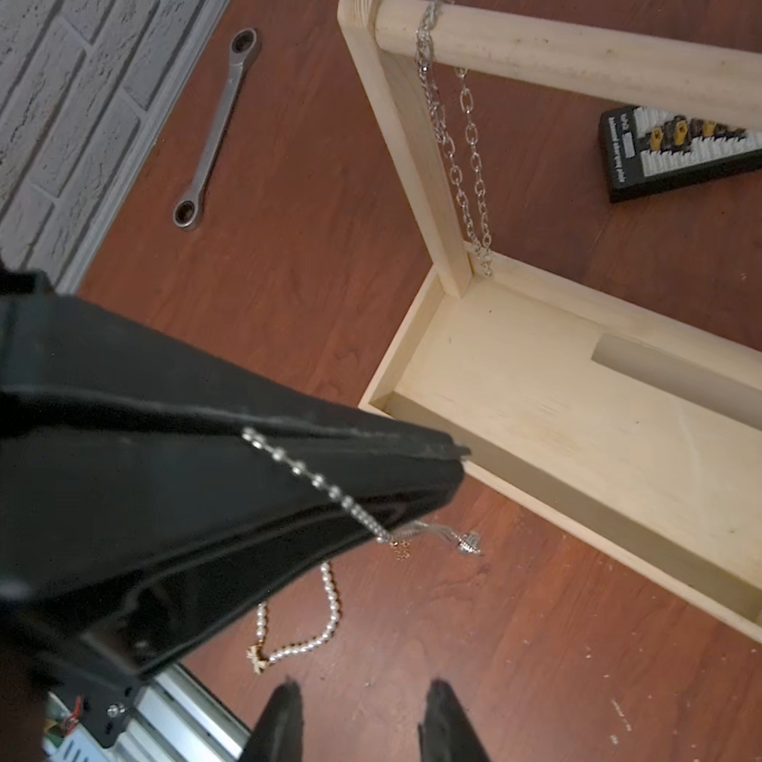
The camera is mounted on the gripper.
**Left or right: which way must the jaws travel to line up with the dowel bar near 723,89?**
Right

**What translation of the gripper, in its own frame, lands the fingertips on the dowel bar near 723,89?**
10.8 centimetres right / 10.5 centimetres up / 11.9 centimetres forward

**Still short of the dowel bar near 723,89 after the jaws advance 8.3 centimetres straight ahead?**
Yes

